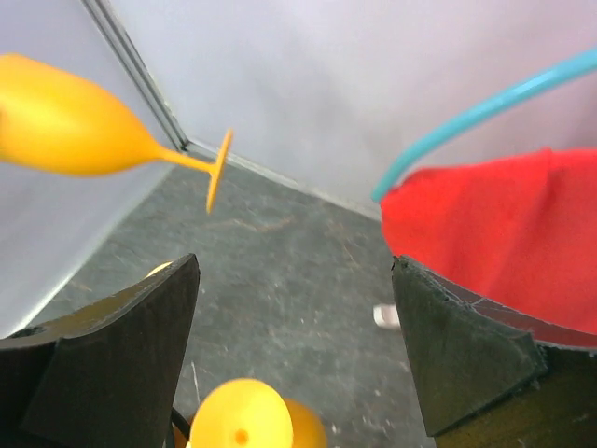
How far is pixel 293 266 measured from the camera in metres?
0.639

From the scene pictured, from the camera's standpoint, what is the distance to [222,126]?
0.752 m

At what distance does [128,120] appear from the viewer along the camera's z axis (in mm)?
284

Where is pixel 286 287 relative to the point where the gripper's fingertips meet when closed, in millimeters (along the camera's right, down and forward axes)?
(-18, 89, 468)

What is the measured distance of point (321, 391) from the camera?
0.515m

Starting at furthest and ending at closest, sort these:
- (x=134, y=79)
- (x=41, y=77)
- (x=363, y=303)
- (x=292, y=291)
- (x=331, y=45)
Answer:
(x=134, y=79), (x=292, y=291), (x=363, y=303), (x=331, y=45), (x=41, y=77)

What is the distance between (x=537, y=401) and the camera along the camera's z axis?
6.2 cm

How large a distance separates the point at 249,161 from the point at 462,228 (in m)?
0.610

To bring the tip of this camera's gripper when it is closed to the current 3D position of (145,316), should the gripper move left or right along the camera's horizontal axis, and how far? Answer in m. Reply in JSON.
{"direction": "left", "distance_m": 0.039}

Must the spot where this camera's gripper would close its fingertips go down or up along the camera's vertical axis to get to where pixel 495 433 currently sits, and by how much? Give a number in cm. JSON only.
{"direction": "down", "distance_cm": 2.8}

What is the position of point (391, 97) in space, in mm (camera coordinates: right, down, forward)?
(113, -155, 442)

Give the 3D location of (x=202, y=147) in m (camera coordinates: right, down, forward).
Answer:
(-0.230, -0.186, 0.875)

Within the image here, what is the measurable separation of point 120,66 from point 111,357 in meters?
0.819

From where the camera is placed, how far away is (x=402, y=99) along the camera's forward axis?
434 millimetres

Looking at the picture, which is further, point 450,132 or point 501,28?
point 501,28

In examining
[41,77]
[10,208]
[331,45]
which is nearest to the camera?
[41,77]

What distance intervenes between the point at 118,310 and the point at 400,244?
0.206 m

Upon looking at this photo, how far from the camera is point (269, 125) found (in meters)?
0.645

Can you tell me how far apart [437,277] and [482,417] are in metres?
0.046

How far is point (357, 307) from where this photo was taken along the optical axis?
574 mm

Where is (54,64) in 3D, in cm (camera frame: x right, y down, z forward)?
(-43.7, -28.7, 64.6)

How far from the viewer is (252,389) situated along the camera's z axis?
0.893 feet

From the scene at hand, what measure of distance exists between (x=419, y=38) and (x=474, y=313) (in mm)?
359

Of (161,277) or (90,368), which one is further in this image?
(161,277)

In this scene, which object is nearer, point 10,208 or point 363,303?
point 363,303

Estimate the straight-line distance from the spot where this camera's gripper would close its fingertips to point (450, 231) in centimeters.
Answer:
14.2

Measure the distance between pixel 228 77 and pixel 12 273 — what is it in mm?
570
